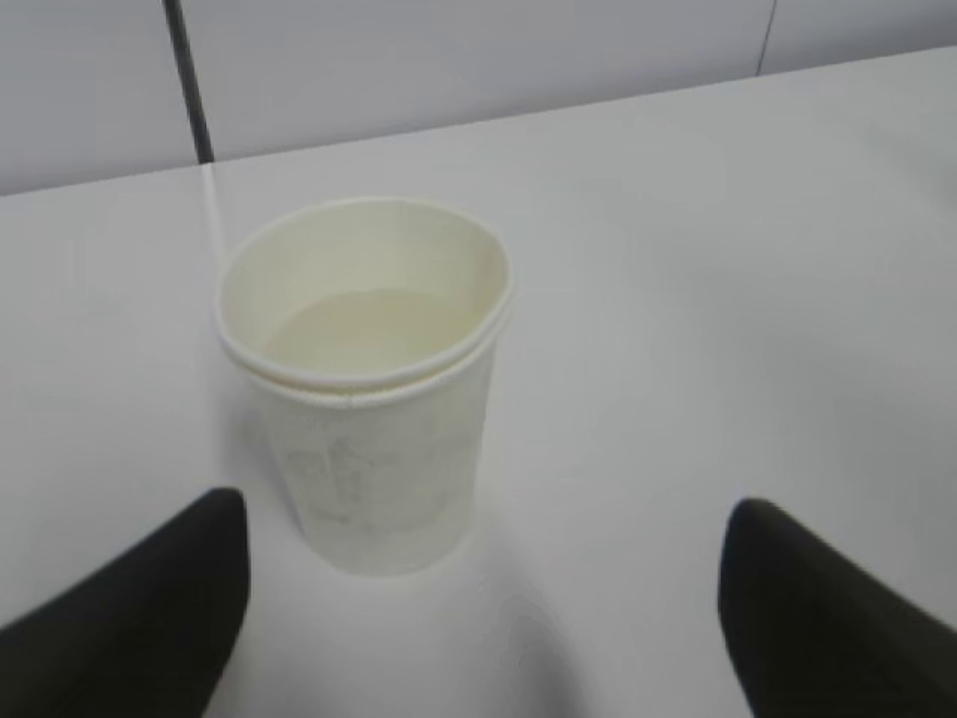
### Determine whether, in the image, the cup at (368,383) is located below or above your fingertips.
above

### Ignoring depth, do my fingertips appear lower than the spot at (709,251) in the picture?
yes

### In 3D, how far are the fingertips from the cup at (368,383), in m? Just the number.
0.038

